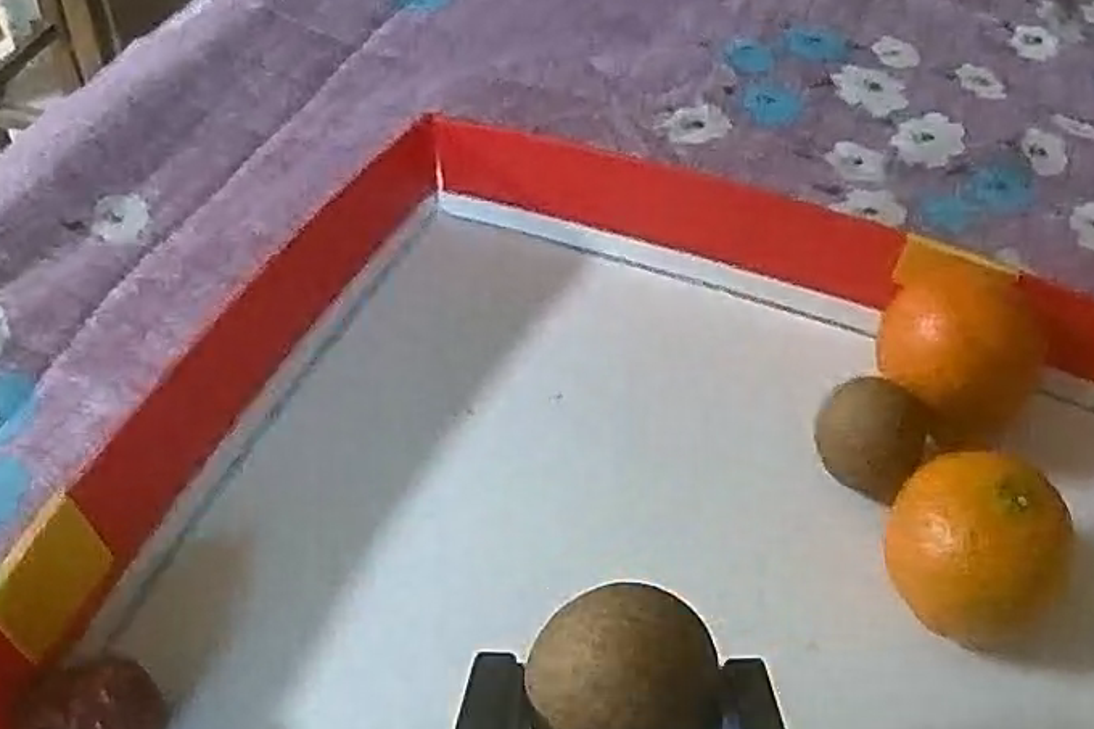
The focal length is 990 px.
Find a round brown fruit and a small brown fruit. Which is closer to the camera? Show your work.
Round brown fruit: at (621, 702), depth ≈ 10.5 cm
Small brown fruit: at (872, 436), depth ≈ 17.4 cm
Compare the depths: 10.5 < 17.4
Closer: round brown fruit
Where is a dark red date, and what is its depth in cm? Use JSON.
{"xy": [87, 718], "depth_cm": 13.5}
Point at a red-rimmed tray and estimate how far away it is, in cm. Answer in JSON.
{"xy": [240, 396], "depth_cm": 18.4}
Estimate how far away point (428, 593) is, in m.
0.170
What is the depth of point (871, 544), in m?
0.180
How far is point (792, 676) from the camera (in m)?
0.163
